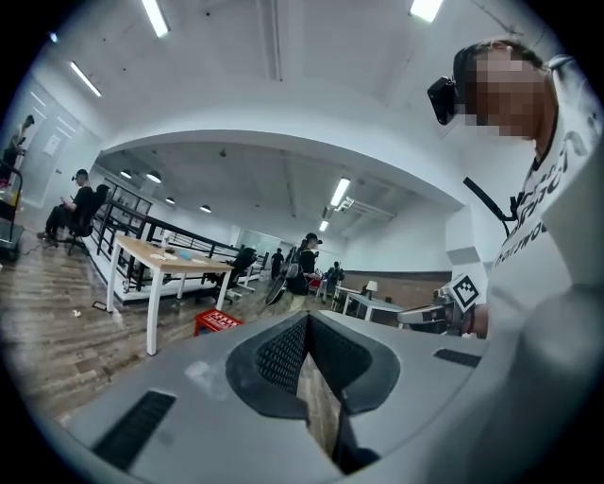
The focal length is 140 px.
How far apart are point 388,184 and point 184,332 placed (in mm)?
3965

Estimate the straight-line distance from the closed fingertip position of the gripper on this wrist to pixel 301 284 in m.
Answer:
1.857

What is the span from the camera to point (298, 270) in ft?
6.185

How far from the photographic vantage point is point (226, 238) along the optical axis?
5.072 metres

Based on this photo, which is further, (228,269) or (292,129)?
(228,269)

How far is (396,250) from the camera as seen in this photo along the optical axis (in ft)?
9.226

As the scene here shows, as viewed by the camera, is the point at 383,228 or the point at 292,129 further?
the point at 383,228

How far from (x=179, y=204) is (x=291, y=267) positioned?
611.9cm

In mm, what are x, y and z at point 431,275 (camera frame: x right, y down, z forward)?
(1972, 540, 1776)

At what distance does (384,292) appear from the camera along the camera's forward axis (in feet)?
9.663

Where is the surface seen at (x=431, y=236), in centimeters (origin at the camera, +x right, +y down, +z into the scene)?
(205.1, -6.8, 188.1)

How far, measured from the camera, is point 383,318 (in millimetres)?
2633

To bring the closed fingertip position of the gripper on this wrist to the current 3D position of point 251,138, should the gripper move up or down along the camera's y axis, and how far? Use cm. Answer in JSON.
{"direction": "up", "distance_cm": 116.4}

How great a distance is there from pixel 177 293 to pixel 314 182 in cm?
394.1

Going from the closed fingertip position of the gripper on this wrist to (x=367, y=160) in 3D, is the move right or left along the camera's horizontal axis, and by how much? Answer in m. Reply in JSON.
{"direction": "right", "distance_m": 0.594}

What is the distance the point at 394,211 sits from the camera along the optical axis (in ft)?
10.454

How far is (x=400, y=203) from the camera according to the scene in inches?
117.49

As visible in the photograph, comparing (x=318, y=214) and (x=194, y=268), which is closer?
(x=194, y=268)

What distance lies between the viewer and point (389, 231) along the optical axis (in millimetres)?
3295

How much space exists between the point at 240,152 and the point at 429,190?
3.974 m

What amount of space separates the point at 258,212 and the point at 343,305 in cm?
439.3

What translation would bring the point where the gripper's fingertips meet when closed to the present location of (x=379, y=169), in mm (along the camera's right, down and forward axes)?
(751, -781, 1167)

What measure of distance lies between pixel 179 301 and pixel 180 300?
37 millimetres

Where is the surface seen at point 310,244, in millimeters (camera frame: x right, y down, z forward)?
(81, 47, 2015)

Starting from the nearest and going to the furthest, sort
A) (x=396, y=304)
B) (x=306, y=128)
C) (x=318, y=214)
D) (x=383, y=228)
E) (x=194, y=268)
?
(x=194, y=268)
(x=306, y=128)
(x=396, y=304)
(x=383, y=228)
(x=318, y=214)

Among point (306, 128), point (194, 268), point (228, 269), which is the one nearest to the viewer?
point (194, 268)

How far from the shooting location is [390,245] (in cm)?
311.9
